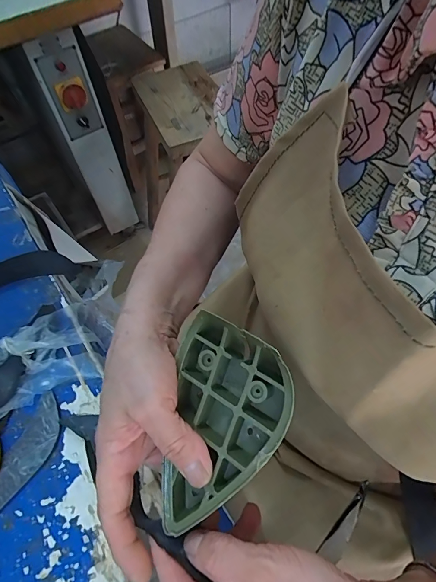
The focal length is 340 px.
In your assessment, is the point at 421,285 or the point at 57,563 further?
the point at 57,563

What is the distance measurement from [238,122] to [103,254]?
1020mm

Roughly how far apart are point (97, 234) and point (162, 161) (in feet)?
1.210

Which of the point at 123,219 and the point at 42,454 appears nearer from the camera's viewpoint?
the point at 42,454

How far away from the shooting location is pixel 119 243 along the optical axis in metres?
1.266

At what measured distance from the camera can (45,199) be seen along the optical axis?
1.158 metres

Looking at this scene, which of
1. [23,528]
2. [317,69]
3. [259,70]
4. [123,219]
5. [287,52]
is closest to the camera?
[317,69]

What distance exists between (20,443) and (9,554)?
0.264ft

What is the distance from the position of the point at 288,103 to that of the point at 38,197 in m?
1.150

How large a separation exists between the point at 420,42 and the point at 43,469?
377 millimetres

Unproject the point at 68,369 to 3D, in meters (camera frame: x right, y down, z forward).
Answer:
(-0.148, 0.078, 0.339)

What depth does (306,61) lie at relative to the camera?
0.643 ft

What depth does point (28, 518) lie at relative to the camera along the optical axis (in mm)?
277

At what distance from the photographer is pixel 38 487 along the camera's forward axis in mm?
288

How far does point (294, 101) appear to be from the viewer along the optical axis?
207mm

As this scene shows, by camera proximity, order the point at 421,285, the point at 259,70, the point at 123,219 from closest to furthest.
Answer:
the point at 421,285, the point at 259,70, the point at 123,219

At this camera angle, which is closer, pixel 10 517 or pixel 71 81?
pixel 10 517

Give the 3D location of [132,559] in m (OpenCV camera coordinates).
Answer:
(-0.049, 0.155, 0.198)

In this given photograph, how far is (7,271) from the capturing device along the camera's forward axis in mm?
383

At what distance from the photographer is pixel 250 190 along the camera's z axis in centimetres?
24.5

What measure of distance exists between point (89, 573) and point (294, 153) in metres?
0.332

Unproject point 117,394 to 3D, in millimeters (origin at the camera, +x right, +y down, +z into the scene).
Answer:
(-61, 63, 206)

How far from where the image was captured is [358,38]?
0.180 meters
